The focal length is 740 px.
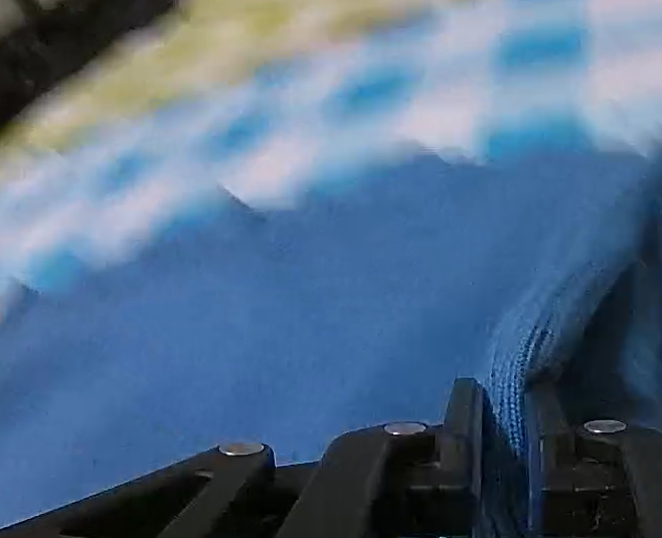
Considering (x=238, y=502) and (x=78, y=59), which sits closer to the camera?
(x=238, y=502)

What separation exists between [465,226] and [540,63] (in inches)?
7.22

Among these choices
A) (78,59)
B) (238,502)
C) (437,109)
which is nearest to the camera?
(238,502)

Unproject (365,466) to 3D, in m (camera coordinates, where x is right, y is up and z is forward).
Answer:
(0.004, -0.023, 0.088)

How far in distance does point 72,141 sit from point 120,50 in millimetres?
307

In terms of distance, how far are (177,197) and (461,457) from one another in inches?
16.20

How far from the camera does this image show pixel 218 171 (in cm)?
48.8

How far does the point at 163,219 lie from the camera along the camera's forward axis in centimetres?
47.1

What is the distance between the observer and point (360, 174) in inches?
14.97

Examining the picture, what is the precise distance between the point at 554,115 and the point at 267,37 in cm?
39.6

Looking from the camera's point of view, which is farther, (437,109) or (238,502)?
(437,109)

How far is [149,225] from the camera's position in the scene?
47.5 cm

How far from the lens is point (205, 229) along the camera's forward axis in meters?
0.391

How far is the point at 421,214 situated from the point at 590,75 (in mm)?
140

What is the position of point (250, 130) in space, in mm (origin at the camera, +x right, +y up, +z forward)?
(-58, 95, 518)

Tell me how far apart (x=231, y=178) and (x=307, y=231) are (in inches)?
5.44

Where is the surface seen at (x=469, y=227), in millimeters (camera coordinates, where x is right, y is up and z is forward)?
(48, 14, 260)

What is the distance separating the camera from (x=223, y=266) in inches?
13.71

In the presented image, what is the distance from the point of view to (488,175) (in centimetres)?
30.8

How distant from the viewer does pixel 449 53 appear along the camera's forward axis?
464 mm

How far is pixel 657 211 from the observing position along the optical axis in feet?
0.731

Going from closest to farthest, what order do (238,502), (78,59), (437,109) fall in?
1. (238,502)
2. (437,109)
3. (78,59)
